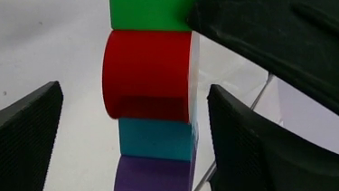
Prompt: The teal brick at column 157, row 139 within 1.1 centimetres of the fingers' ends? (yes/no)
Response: no

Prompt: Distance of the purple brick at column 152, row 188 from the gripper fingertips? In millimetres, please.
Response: I estimate 41 millimetres.

